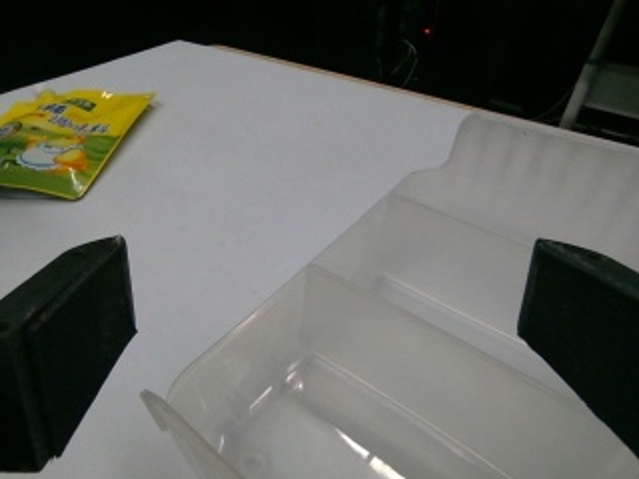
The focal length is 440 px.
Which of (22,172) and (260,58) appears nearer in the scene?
(22,172)

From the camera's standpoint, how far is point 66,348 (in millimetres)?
65

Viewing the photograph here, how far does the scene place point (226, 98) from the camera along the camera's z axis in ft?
1.648

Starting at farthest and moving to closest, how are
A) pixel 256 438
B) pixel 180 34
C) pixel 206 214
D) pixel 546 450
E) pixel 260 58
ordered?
1. pixel 180 34
2. pixel 260 58
3. pixel 206 214
4. pixel 256 438
5. pixel 546 450

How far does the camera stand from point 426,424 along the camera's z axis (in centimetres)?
20.1

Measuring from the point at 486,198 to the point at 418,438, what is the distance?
144 mm

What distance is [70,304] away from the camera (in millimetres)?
66

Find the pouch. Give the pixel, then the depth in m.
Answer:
(40, 144), 0.371 m

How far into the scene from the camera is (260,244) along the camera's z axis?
30.2 cm

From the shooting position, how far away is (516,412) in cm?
16.2

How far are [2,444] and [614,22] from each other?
171.5 centimetres

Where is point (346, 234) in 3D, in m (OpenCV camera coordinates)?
(0.014, -0.003, 0.230)

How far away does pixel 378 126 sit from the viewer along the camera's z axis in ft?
1.465

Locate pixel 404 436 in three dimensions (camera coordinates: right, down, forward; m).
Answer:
(0.038, 0.089, 0.200)

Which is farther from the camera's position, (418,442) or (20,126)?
(20,126)

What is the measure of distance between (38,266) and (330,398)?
0.212 meters

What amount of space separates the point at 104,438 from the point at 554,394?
187 millimetres

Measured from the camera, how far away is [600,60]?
1.421 m
